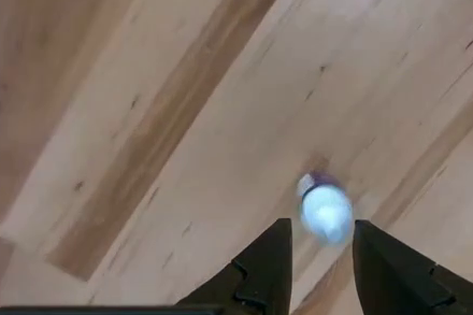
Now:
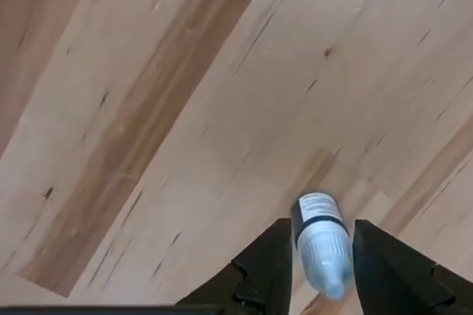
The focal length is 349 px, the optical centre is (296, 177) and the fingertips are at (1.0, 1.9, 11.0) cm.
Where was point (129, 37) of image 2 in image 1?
[157, 53]
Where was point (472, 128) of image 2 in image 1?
[449, 135]
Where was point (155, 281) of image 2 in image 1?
[166, 270]
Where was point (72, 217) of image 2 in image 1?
[98, 207]
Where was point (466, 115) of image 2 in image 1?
[443, 124]
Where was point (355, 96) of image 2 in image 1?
[345, 106]
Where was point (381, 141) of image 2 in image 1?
[369, 145]
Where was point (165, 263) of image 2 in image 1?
[175, 254]
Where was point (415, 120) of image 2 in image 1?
[399, 128]
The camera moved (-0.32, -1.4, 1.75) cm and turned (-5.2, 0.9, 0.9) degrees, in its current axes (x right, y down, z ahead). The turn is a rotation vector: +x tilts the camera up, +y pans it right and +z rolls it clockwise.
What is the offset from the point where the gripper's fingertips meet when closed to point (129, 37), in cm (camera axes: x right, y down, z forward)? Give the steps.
Same point in image 1: (157, 53)
Lens distortion: small
With the camera's turn undone = (157, 53) rotated by (5.2, -0.9, -0.9) degrees = (143, 17)
Shift in y = 17 - 37 = -20 px
Pixels from centre = 17 - 177 = -160 px
Depth = (focal length * move down - pixels from centre * move ahead) / shift = (349 * (-1.4) - (-160) * 1.75) / (-20) = (-488.6 - (-280)) / (-20) = -208.6 / (-20) = 10.4 cm
Right of the camera = (x - centre x) * depth / focal length = (129 - 296) * 10.4 / 349 = -5.0 cm
Down from the camera = (y - centre y) * depth / focal length = (37 - 177) * 10.4 / 349 = -4.2 cm
Offset = (right, down, depth) - fingertips = (-5.0, -4.2, 10.4) - (1.0, 1.9, 11.0) = (-6.0, -6.1, -0.6) cm
Is that point where the fingertips would close? no
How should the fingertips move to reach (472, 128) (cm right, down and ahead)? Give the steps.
Same point in image 1: (449, 135)
Lens distortion: small
With the camera's turn undone = (449, 135) rotated by (5.2, -0.9, -0.9) degrees = (444, 100)
Shift in x = 444 - 472 = -28 px
Pixels from centre = 444 - 296 = 148 px
Depth = (focal length * move right - pixels from centre * move ahead) / shift = (349 * (-0.32) - 148 * 1.75) / (-28) = (-111.68 - 259) / (-28) = -370.68 / (-28) = 13.2 cm
Right of the camera = (x - centre x) * depth / focal length = (472 - 296) * 13.2 / 349 = 6.7 cm
Down from the camera = (y - centre y) * depth / focal length = (128 - 177) * 13.2 / 349 = -1.9 cm
Offset = (right, down, depth) - fingertips = (6.7, -1.9, 13.2) - (1.0, 1.9, 11.0) = (5.7, -3.8, 2.2) cm
Is that point where the fingertips would close? no
